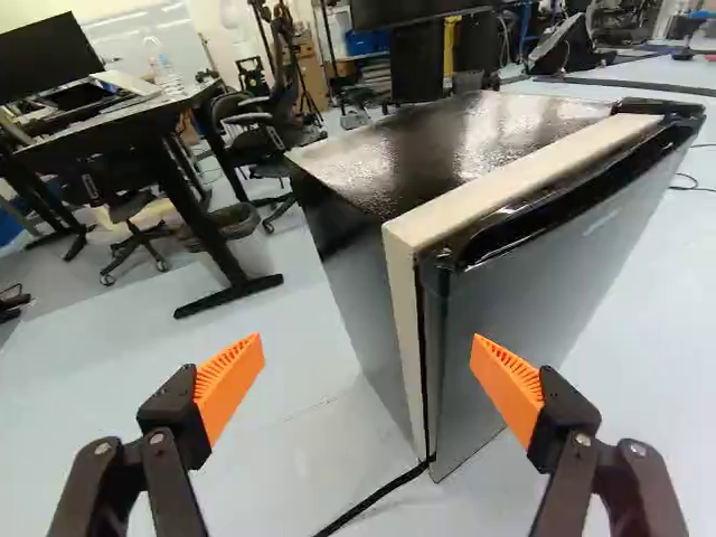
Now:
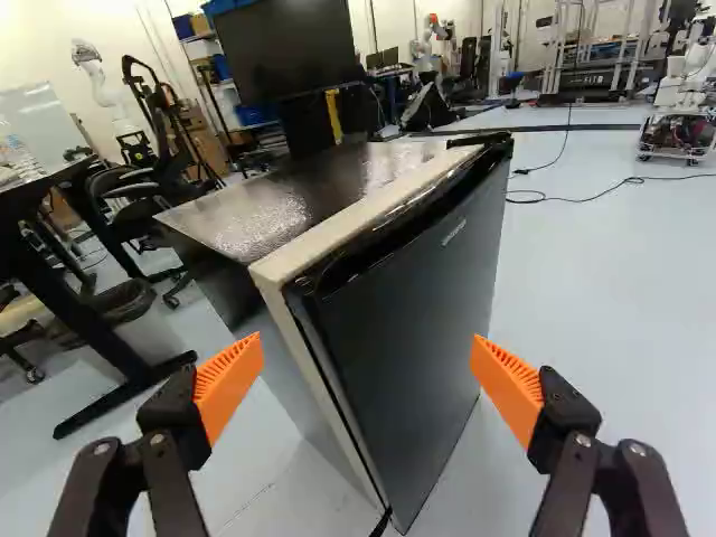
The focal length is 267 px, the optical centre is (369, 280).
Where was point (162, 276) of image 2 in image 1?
[262, 203]
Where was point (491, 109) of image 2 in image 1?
[653, 56]
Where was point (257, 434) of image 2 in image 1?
[325, 358]
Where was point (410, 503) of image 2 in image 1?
[451, 457]
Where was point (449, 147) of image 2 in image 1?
[614, 113]
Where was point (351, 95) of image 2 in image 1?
[475, 24]
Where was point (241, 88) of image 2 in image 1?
[355, 12]
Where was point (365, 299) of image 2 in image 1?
[491, 279]
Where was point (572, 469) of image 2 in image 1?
on the gripper
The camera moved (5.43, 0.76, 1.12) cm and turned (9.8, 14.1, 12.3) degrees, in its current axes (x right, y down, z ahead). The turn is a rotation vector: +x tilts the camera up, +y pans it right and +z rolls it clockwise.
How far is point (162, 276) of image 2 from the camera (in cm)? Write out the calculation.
Match in image 1: (262, 203)
Lens distortion: small
Without the rotation = (262, 203) rotated by (-9.8, -14.1, -12.3) degrees = (169, 277)
Shift in x = 169 − 162 = 7 px, too small to triangulate
Estimated depth ≈ 193.8 cm
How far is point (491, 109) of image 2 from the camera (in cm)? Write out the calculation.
Match in image 1: (653, 56)
Lens distortion: too large to triangulate
Estimated depth ≈ 550.4 cm
